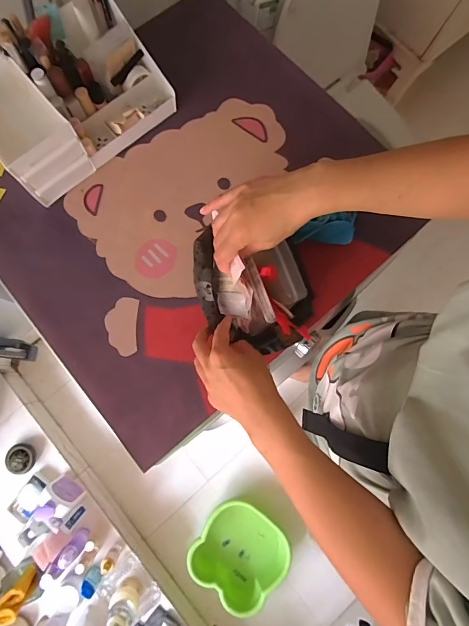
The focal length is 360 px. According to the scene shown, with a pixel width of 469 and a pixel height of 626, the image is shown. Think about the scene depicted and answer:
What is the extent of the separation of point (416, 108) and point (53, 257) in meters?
1.59

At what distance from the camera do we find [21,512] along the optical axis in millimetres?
1006

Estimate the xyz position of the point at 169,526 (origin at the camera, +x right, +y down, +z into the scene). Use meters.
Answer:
(-0.224, 0.713, 1.232)

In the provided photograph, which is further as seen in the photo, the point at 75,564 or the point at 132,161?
the point at 75,564

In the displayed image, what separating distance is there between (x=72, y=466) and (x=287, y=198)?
3.634 feet

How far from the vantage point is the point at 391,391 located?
0.38 meters

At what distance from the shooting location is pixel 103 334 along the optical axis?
0.49m

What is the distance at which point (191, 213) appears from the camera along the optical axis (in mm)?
528

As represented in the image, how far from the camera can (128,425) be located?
0.48m

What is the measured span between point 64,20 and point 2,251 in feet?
1.09

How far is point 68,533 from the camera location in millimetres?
979

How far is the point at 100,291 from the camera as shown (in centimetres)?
50.0

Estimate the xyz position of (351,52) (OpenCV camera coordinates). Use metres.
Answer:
(0.312, -0.703, 0.955)

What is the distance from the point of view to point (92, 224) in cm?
51.6

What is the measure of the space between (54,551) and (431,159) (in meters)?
1.18

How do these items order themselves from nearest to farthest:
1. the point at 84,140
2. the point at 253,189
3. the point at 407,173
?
the point at 407,173, the point at 253,189, the point at 84,140

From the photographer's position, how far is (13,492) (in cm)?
105.9

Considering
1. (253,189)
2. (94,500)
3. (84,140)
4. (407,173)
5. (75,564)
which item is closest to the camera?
(407,173)

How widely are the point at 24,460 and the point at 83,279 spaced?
81.4 cm

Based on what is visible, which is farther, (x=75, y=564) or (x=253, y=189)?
(x=75, y=564)

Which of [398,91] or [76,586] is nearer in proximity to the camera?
[76,586]

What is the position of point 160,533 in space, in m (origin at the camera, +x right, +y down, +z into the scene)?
(-0.248, 0.717, 1.200)

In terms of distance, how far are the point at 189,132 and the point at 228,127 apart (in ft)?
0.20
